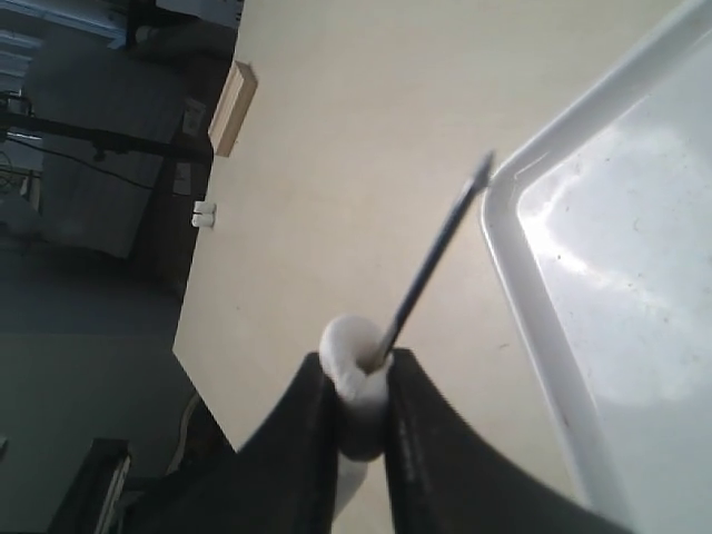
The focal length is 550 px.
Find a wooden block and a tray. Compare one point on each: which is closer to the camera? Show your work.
Wooden block: at (240, 83), depth ≈ 67.6 cm
Tray: at (596, 214), depth ≈ 26.2 cm
Comparison: 26.2 < 67.6
Closer to the camera: tray
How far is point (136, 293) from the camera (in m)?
1.645
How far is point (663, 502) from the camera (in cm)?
22.1
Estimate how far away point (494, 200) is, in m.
0.309
